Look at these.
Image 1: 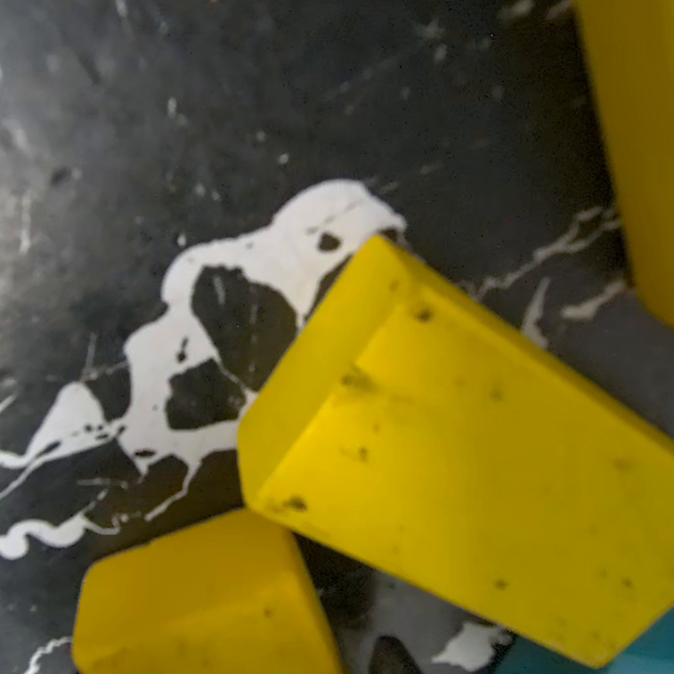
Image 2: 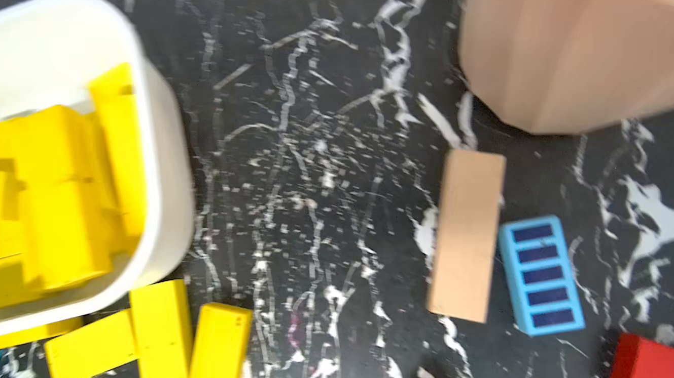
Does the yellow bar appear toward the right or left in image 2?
Left
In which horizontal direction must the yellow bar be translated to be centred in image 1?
Left
